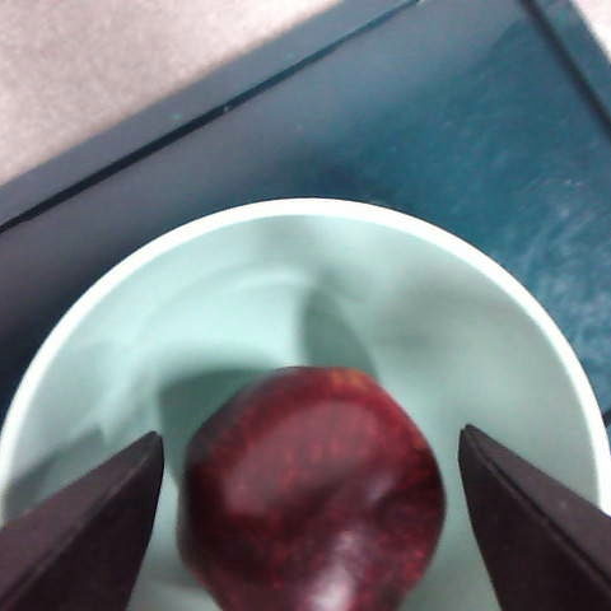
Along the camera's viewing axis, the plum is eleven centimetres out.
